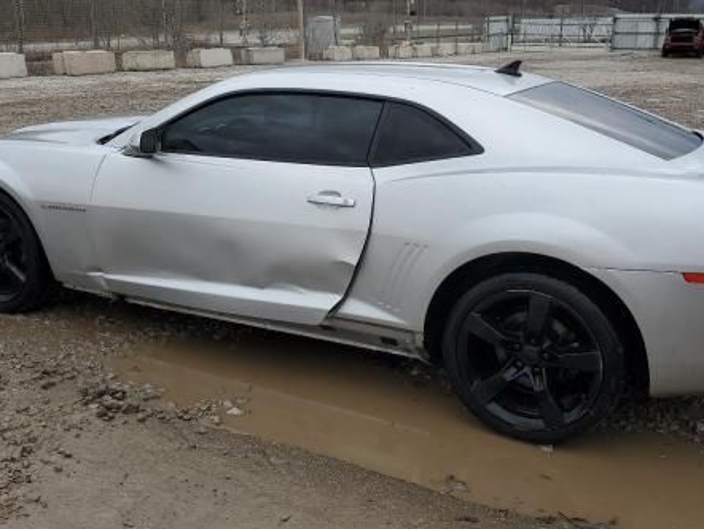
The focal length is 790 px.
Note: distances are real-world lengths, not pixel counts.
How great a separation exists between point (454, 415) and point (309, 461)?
72 cm

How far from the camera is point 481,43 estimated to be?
158 feet

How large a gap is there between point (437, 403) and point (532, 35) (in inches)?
2432

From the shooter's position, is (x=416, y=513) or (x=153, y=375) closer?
(x=416, y=513)

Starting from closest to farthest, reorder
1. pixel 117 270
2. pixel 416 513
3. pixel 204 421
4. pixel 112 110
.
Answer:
pixel 416 513 < pixel 204 421 < pixel 117 270 < pixel 112 110

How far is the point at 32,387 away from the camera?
12.3 ft

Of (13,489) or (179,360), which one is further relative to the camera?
(179,360)

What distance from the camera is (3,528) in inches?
108

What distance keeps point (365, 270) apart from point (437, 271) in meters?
0.34

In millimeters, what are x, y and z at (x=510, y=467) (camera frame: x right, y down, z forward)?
(626, 802, 3105)

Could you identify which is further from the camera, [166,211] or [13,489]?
[166,211]

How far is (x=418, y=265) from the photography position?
3239mm

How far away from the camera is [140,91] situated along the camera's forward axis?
1779 cm

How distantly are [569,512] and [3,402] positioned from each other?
248 centimetres

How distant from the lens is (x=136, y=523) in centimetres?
276

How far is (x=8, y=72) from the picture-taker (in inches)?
862

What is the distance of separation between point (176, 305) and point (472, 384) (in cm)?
155

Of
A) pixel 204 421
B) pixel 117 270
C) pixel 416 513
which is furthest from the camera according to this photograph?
pixel 117 270

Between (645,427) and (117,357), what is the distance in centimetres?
257

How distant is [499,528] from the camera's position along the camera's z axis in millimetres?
2749

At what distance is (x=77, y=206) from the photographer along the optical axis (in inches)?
160

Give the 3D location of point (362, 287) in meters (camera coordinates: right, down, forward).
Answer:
(0.05, 0.10, 3.42)

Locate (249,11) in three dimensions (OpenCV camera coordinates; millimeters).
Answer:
(-4784, -11778, 36805)
